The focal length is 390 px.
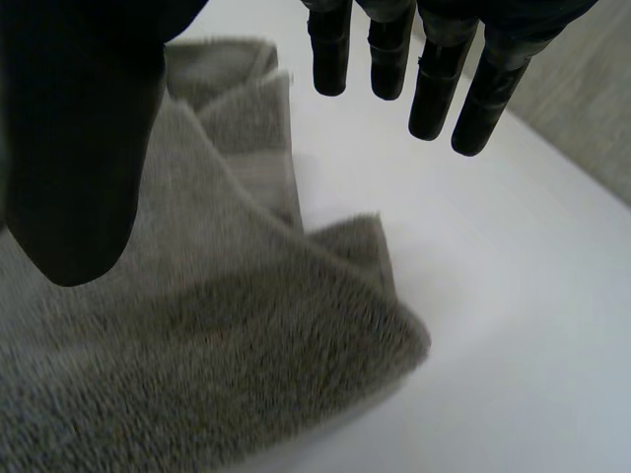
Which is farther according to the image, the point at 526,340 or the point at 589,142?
the point at 589,142

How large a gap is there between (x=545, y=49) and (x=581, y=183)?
0.716 feet

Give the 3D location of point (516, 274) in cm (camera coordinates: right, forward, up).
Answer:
(22.0, 41.6, -4.4)

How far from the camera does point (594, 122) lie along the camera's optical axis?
1.853 ft

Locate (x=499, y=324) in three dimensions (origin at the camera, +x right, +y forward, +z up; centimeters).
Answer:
(18.4, 38.0, -9.0)

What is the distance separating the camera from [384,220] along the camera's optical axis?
1.417 feet

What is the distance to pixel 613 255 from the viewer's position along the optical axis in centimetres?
45.6

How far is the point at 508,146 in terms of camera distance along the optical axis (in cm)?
55.1

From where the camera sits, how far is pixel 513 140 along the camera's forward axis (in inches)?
22.51

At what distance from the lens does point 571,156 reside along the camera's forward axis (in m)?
0.596

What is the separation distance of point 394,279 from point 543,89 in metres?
0.449

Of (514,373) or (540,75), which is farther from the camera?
(540,75)

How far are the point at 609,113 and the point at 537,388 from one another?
0.431m

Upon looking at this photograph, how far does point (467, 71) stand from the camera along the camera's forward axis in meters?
0.697

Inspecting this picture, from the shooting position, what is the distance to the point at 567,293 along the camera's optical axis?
0.411 meters

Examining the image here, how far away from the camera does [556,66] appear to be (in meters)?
0.586

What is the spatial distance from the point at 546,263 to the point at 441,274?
129mm

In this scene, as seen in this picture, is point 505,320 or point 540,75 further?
point 540,75

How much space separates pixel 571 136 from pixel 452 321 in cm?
41.3

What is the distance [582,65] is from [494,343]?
1.500 feet

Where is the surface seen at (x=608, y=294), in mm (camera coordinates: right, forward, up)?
(322, 417, -66)
